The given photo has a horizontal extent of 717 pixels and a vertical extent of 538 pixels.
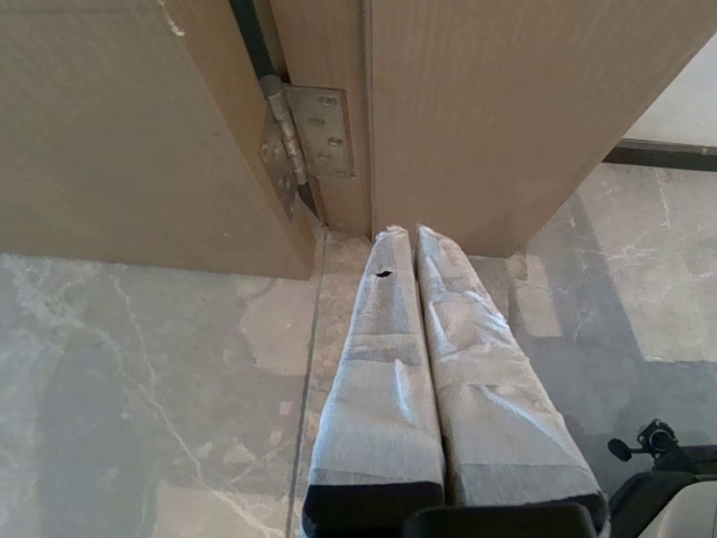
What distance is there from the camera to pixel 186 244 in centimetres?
58.3

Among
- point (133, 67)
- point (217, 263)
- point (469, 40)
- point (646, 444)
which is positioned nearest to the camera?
point (133, 67)

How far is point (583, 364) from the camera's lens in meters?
0.680

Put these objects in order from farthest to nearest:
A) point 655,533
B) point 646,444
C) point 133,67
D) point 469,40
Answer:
point 646,444
point 655,533
point 469,40
point 133,67

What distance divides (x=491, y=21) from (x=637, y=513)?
36.7 centimetres

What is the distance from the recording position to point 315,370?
0.686 metres

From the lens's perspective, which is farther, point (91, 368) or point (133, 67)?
point (91, 368)

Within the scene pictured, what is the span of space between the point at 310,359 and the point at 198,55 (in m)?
0.474

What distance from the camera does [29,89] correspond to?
305 mm

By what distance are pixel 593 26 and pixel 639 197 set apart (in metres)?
0.510

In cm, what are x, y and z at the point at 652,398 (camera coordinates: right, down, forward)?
(36.0, 15.9, 66.6)

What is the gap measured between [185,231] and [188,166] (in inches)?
6.42

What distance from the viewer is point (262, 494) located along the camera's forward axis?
2.115 feet

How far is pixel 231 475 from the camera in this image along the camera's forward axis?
642mm

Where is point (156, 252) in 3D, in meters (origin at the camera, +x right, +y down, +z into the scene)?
(-0.231, -0.019, 0.628)

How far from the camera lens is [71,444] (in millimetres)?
653

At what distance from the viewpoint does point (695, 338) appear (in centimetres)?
68.3

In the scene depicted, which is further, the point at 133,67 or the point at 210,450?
the point at 210,450

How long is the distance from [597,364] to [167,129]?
57.6 cm

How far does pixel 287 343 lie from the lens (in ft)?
2.252

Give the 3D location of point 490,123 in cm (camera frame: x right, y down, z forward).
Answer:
(9.6, -10.6, 40.1)

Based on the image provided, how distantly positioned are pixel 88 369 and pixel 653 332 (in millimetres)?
704

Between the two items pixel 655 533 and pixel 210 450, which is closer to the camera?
pixel 655 533
